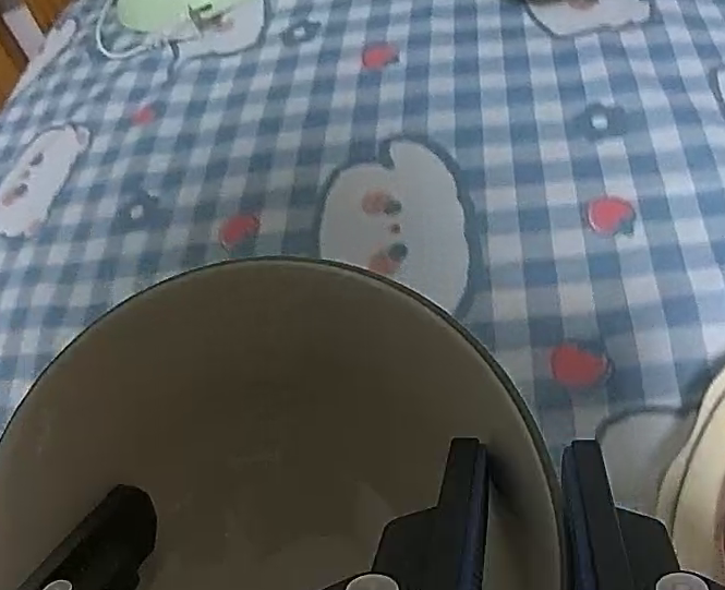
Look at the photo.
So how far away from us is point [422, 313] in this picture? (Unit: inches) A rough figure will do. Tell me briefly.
The distance from the camera to point [422, 313] is 5 in.
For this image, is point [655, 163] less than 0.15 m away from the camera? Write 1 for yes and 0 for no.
0
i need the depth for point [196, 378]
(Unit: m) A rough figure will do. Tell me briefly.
From where the picture was taken, point [196, 378] is about 0.16 m away.
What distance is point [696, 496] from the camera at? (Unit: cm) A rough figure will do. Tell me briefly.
From the viewpoint of this photo, point [696, 496] is 18 cm away.
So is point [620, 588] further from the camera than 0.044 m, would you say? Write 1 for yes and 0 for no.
1
